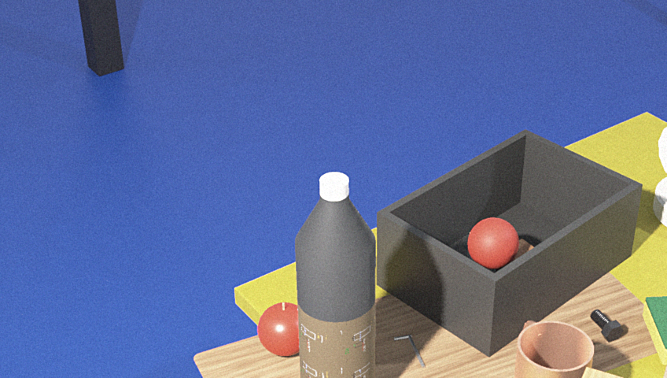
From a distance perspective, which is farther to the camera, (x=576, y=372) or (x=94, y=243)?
(x=94, y=243)

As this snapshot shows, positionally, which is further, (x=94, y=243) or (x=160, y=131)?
(x=160, y=131)

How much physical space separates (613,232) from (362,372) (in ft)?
1.424

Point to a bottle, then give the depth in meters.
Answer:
(336,287), 1.216 meters

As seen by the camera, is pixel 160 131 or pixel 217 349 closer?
pixel 217 349

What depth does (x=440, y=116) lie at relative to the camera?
3298mm

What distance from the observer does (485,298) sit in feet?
4.529

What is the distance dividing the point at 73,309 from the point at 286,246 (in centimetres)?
53.1

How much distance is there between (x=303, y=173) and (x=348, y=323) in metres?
1.822

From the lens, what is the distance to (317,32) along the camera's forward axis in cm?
376.3

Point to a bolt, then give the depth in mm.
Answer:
(607, 326), 1431 mm

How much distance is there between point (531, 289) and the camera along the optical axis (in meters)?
1.424

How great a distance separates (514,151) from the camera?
5.342 ft

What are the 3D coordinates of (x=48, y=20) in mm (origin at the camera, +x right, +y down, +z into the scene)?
(-967, -572, 3875)

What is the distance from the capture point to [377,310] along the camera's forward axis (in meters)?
1.499

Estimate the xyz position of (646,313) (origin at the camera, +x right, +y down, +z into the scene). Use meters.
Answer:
(0.401, 0.160, 1.464)

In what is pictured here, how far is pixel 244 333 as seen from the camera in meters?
2.520

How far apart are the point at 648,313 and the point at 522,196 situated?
30.2 centimetres

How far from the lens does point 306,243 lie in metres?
1.212
